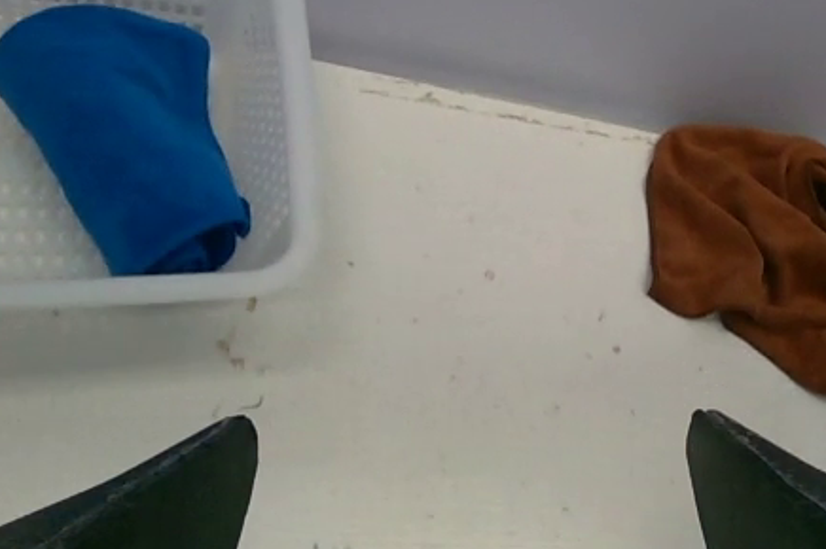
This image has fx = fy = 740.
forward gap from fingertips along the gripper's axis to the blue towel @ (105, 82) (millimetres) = 277
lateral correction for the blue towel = left
